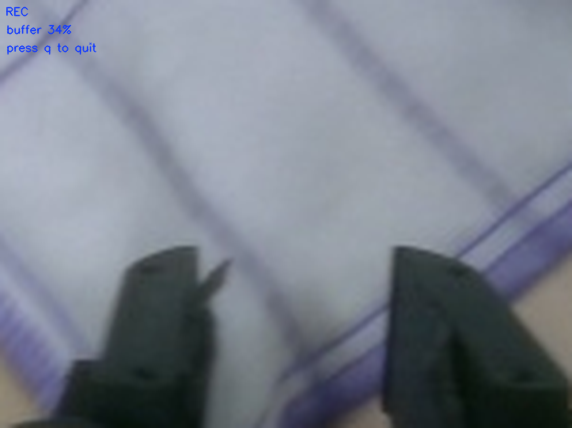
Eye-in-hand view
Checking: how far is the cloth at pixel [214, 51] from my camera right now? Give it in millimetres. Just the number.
158

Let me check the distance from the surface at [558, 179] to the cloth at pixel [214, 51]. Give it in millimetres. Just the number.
67

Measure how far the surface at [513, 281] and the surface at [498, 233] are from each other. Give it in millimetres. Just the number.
9

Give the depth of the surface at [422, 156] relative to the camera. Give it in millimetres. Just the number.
150

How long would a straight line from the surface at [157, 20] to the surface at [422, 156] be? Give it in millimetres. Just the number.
57

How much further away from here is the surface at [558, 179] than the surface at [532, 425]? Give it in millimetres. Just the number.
76

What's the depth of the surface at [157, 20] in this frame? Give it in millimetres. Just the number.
160

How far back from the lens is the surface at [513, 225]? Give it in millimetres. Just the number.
145

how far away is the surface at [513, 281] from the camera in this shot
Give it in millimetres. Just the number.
140

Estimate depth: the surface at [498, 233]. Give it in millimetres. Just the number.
144

